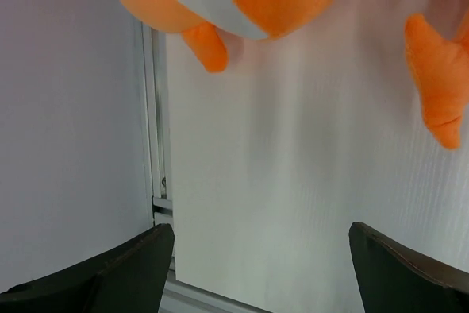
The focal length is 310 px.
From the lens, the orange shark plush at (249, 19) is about 15 cm away.
